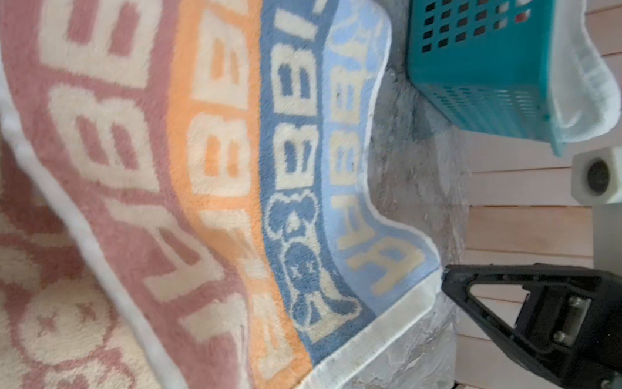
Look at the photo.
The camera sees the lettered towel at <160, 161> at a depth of 5.9 in.
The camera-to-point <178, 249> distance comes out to 5.5 in.
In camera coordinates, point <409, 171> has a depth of 16.6 in.
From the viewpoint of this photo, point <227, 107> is 7.1 in away.
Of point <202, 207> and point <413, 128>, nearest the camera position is point <202, 207>.
